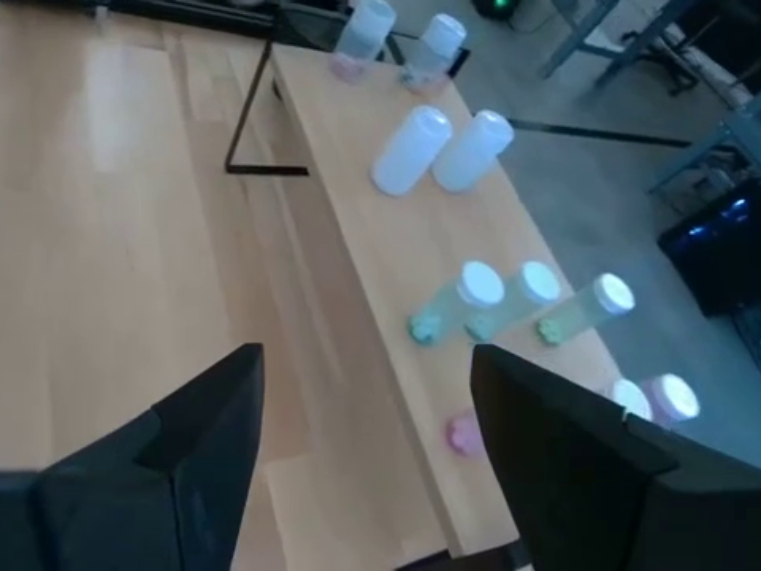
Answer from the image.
1. If I rotate the picture 270 degrees clockwise, is the gripper below or above the white bottle located at (x=468, y=156)?
below
2. With the picture turned half a revolution, where would the small whitish medicine bottle located at (x=471, y=292) lie relative to the gripper, left or right?
left
